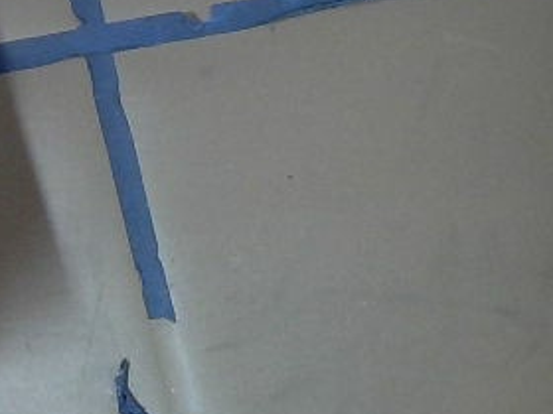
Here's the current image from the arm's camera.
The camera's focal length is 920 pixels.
Prompt: Estimate the distance from the camera to the spot at [307, 411].
Response: approximately 14.1 inches

Prompt: Compute the norm of the vector from the spot at [516, 312] to the spot at [330, 69].
Response: approximately 4.5 inches

Prompt: Measure the spot at [121, 278] to the spot at [307, 411], straight line.
Response: approximately 3.5 inches

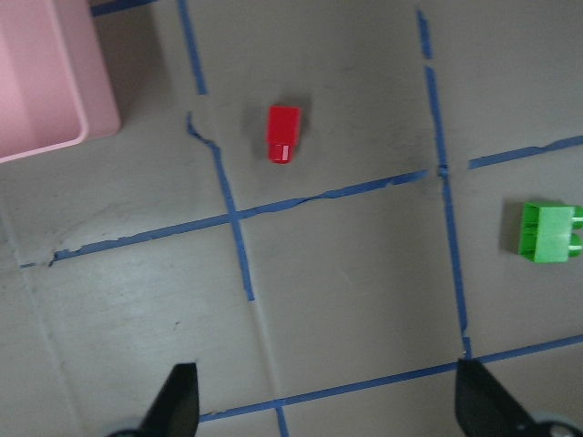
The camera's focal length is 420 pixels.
Prompt: Estimate the distance from the camera to the spot at [168, 348].
Response: approximately 19.9 inches

Prompt: Compute the norm of the vector from the spot at [505, 400] to the spot at [522, 81].
Response: approximately 16.9 inches

Prompt: Measure the spot at [220, 326] to the spot at [127, 121], straight line.
Response: approximately 10.0 inches

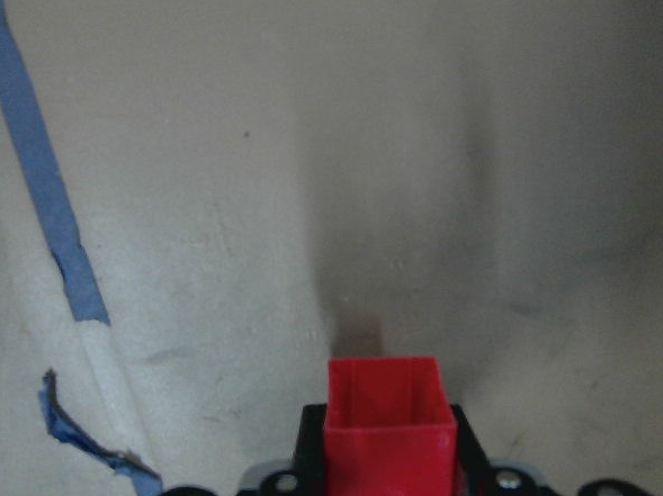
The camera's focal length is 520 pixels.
Prompt: Estimate the distance from the camera to the spot at [311, 348].
Response: approximately 6.4 inches

Prompt: Compute the norm of the vector from the spot at [643, 246] to the spot at [376, 17].
Response: approximately 4.0 inches

Prompt: Measure the spot at [154, 361] to the spot at [354, 451], straight line.
Response: approximately 2.9 inches

